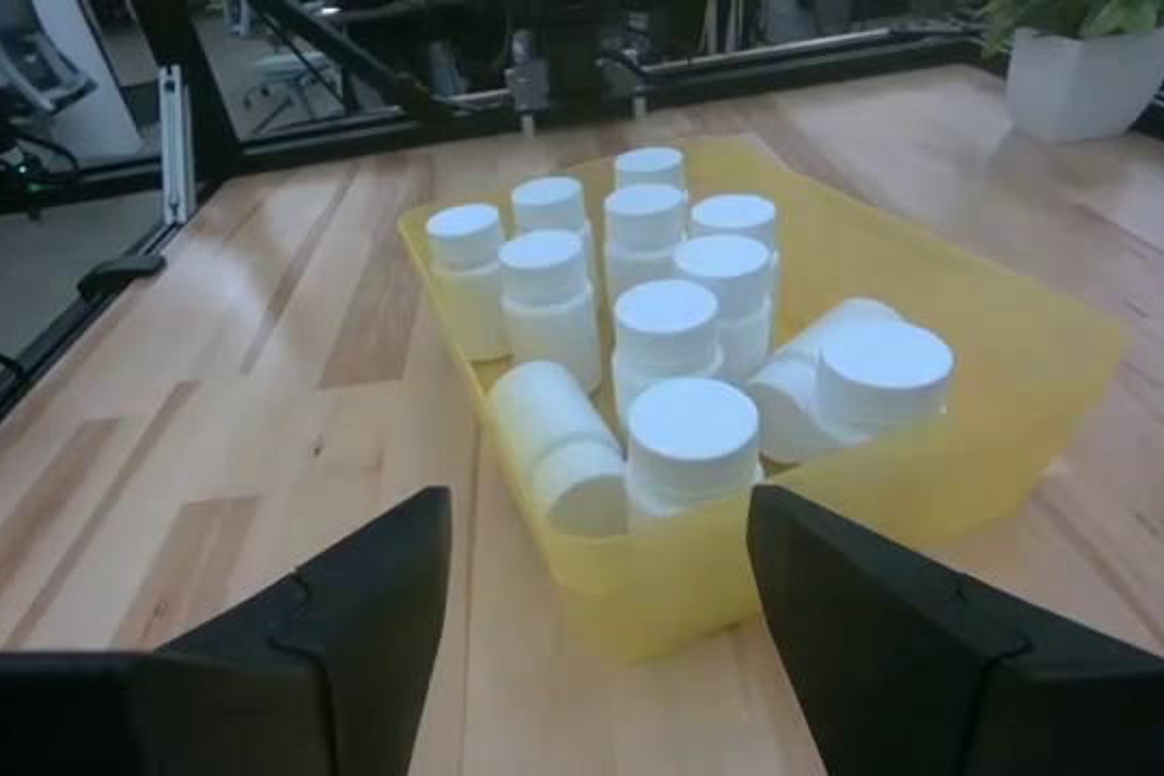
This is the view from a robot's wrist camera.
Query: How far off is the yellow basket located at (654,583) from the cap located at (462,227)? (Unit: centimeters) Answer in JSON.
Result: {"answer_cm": 19.9}
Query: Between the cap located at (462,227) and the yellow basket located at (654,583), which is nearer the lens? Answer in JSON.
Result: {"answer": "yellow basket"}
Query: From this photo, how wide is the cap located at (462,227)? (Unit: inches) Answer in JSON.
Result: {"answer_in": 1.3}
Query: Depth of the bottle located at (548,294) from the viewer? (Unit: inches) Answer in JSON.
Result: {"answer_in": 11.4}
